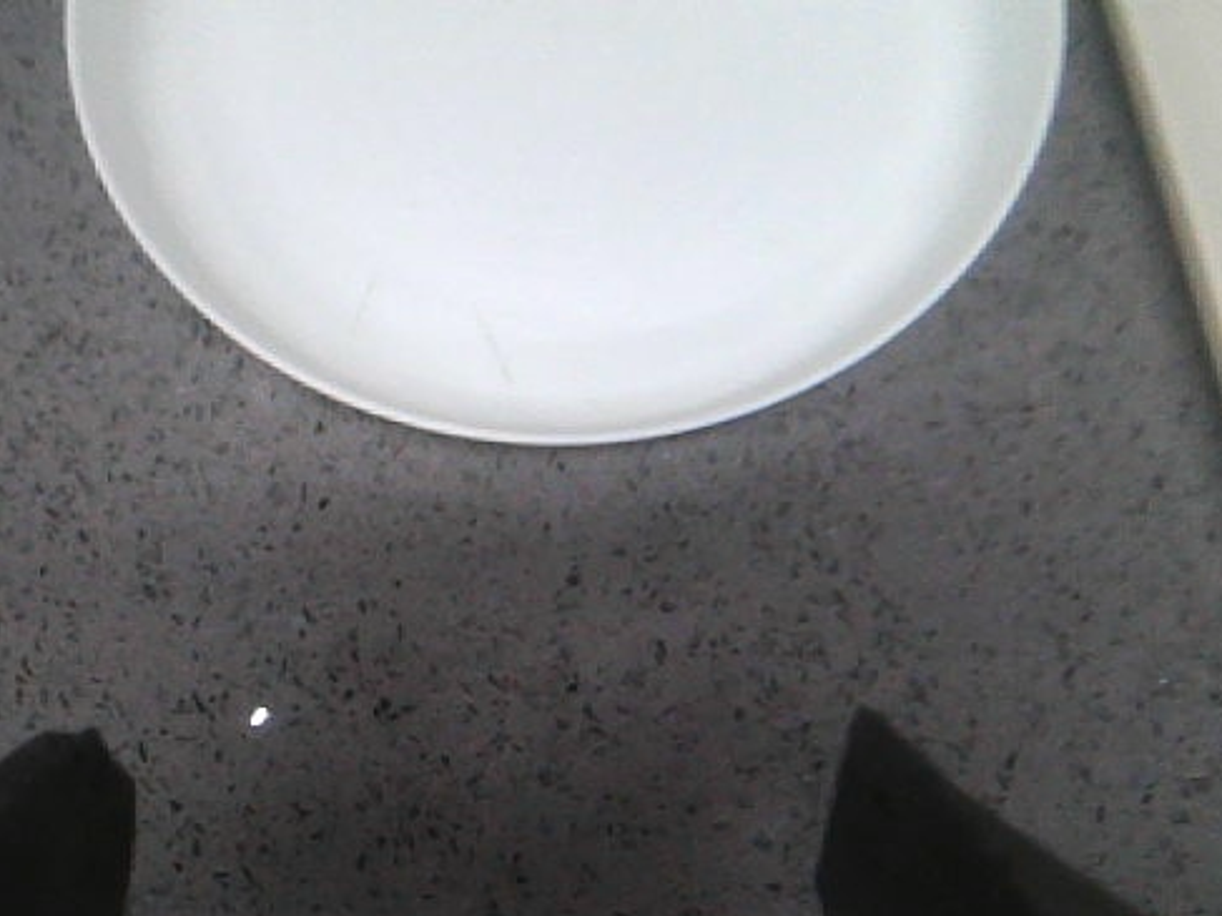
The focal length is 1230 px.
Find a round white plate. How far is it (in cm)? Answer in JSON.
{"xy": [495, 219], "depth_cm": 24.1}
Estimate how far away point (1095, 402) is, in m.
0.226
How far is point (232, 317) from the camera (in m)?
0.219
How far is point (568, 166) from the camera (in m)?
0.243
